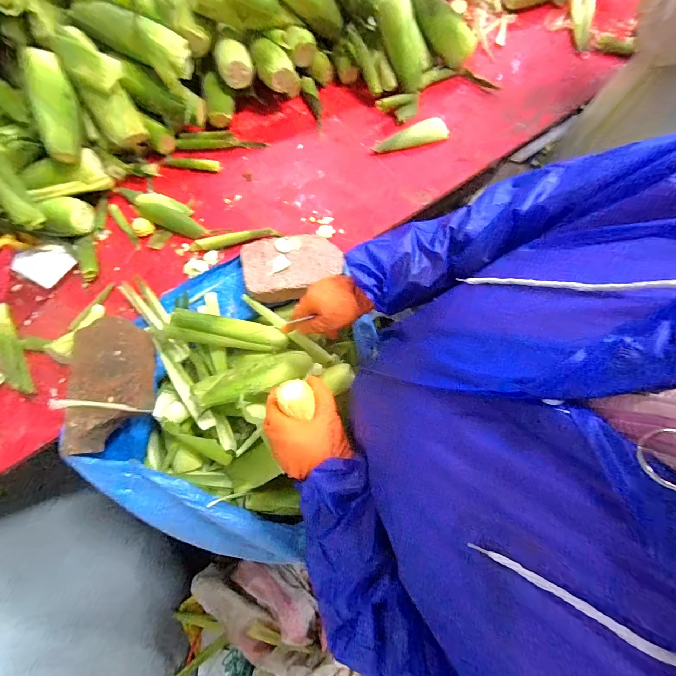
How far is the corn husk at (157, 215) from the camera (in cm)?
63.5
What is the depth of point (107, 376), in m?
0.479
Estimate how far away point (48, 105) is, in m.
0.536
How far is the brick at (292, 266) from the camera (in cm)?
60.3
